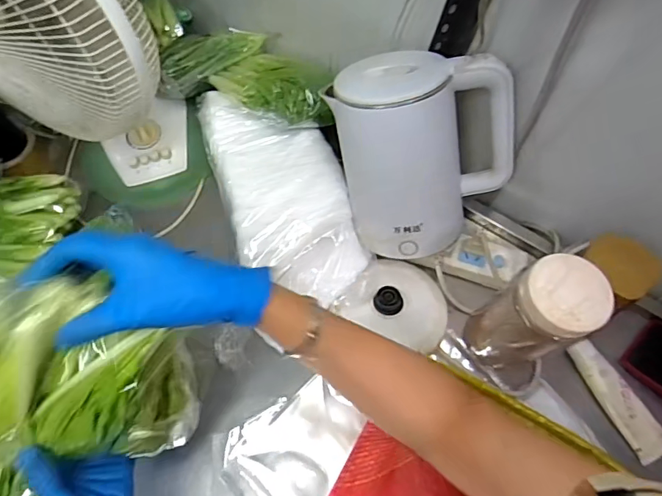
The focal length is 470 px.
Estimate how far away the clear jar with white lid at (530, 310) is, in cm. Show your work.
Edge pixels: (467, 346), (605, 276)
Physical size ≈ 16.1 cm
Apparent size = √((605 − 467)² + (346 − 276)²) = 155 px
Depth = focal length × physical size / apparent size = 470 × 16.1 / 155 = 48.8 cm
